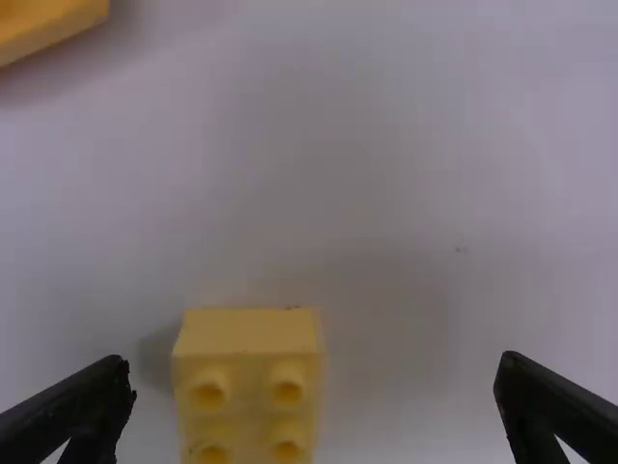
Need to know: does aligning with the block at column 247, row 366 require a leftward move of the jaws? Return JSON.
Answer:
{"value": true}
